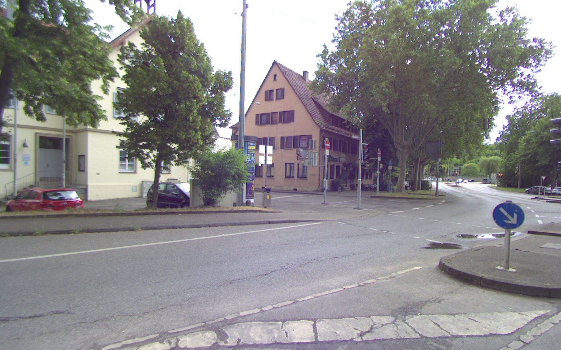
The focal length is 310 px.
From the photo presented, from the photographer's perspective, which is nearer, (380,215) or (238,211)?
(238,211)

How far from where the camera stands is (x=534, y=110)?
7088 centimetres

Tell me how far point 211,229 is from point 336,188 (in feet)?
78.9

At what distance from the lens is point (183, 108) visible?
10.4 m

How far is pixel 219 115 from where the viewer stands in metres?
11.6

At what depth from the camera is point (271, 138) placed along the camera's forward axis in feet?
118

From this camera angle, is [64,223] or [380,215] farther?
[380,215]

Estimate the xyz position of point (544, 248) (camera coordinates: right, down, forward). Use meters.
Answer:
(5.85, 1.56, 6.63)

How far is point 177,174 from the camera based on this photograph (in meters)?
25.5

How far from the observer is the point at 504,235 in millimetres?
8275

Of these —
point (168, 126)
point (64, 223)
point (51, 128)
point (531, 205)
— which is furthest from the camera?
point (51, 128)

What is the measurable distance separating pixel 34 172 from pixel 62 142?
2.90 metres

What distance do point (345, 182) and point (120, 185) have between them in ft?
85.3

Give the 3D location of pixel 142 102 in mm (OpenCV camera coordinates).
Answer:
(-5007, -2541, 11267)

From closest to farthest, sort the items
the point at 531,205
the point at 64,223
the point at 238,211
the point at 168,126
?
1. the point at 64,223
2. the point at 168,126
3. the point at 238,211
4. the point at 531,205

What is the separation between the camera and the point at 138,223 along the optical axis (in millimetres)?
8261

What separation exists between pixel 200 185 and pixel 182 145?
2271 millimetres

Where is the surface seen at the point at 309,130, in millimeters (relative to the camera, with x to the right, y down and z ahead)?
(3164, -4586, 32830)

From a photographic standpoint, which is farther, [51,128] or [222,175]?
[51,128]

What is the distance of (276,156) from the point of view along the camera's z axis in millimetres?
35266

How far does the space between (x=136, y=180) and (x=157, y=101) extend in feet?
48.7

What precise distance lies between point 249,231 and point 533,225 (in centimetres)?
931

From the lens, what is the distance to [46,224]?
25.2 feet
